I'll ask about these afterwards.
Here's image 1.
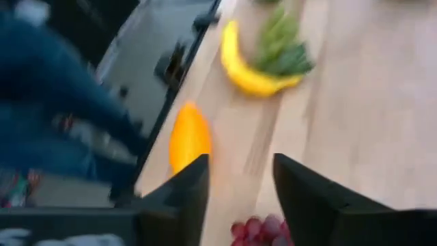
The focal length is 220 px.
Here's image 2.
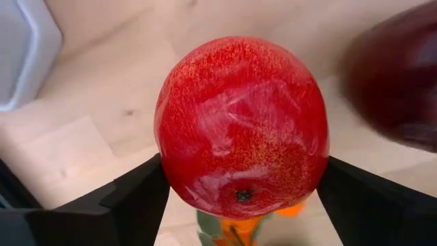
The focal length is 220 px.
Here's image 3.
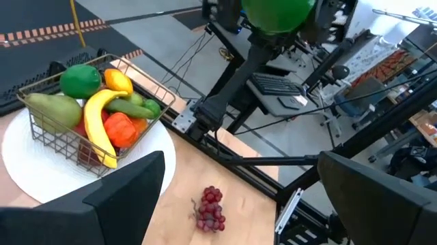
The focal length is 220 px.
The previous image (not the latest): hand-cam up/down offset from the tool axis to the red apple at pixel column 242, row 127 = 31 millimeters up
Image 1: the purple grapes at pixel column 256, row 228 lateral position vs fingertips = 27 millimeters right
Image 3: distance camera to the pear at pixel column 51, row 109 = 410 millimeters
